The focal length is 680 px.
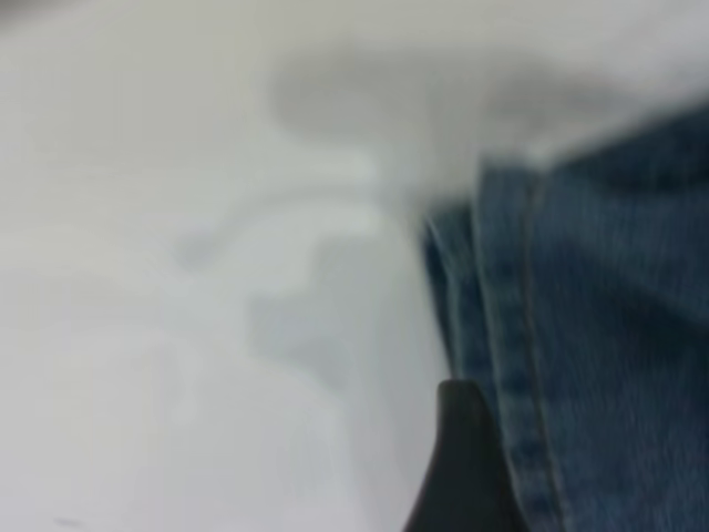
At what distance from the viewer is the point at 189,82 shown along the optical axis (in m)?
0.203

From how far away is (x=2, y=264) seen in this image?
20.8 cm

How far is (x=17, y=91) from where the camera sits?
0.672 feet

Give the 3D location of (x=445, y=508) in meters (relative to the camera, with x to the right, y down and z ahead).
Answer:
(0.010, 0.029, 0.085)

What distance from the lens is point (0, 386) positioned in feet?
0.694

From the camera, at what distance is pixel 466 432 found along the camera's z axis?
0.341 feet

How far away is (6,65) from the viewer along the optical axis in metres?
0.203

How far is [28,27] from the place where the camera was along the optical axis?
20.3cm

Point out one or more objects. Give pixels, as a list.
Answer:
- stitched hem (503,333)

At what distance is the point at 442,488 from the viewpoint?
0.295 feet
